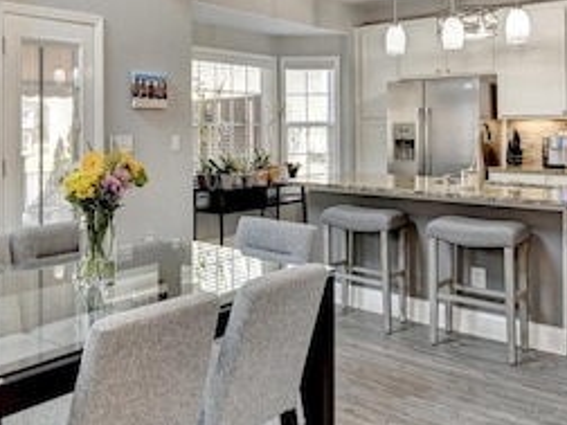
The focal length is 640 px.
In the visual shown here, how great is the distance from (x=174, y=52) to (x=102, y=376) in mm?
3860

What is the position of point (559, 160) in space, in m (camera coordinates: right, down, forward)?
(2.56, -0.55, 6.71)

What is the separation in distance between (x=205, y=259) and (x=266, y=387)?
896mm

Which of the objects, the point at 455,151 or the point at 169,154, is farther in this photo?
the point at 455,151

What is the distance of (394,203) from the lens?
15.2 feet

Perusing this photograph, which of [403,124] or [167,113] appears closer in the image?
[167,113]

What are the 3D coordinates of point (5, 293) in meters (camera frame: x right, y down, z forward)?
(-1.01, 0.30, 2.22)

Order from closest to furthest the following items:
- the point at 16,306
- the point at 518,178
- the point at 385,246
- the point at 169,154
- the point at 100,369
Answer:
the point at 100,369 < the point at 16,306 < the point at 385,246 < the point at 169,154 < the point at 518,178

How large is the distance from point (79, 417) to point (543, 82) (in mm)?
5848

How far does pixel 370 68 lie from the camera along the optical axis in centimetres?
728

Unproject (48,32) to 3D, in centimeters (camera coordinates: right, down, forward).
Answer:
(-158, -120, 396)

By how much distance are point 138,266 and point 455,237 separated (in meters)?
2.03

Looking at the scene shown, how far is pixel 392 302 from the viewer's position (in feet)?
15.4

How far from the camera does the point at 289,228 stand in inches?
120

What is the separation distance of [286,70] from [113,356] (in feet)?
21.0

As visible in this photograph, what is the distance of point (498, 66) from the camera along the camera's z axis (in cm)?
654

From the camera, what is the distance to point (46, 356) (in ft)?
5.53

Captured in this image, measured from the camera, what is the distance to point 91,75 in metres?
4.29

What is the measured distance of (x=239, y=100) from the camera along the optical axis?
7.19m

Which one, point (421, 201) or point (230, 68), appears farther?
point (230, 68)

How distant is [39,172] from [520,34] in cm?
318

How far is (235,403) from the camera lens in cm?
200

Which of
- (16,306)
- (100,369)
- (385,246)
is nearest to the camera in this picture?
(100,369)
